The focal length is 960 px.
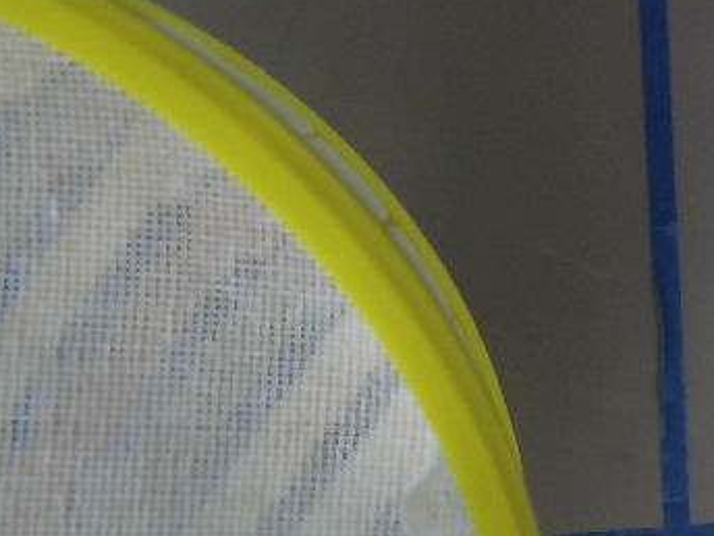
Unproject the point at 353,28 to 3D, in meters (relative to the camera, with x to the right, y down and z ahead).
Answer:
(-0.001, -0.083, 0.335)

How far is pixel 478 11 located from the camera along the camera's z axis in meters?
0.331

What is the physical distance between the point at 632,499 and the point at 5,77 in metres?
0.279

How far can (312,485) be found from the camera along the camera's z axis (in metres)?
0.148

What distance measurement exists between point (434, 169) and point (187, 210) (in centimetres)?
20.3

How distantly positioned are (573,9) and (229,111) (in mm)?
247

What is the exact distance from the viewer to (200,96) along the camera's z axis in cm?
10.9

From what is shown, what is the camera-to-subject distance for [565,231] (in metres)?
0.338

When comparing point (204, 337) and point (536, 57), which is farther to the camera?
point (536, 57)

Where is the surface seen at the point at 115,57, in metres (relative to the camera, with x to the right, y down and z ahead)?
(-0.027, -0.023, 0.109)

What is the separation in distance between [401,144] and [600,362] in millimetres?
107

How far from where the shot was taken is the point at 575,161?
33.5 cm

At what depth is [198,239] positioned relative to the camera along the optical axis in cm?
14.6

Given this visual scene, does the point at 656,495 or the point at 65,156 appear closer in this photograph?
the point at 65,156

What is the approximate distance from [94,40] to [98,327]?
0.055 meters

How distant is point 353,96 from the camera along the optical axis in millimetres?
338

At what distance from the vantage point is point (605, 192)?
335 mm

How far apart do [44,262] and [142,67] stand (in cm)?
5.2

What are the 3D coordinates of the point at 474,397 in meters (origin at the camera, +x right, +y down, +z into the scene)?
(0.014, 0.015, 0.113)

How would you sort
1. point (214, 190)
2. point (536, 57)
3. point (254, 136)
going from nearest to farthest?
point (254, 136)
point (214, 190)
point (536, 57)

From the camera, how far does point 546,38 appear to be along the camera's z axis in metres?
0.330

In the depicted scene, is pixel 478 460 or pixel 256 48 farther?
pixel 256 48

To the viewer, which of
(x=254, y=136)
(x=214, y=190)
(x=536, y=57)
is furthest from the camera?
(x=536, y=57)
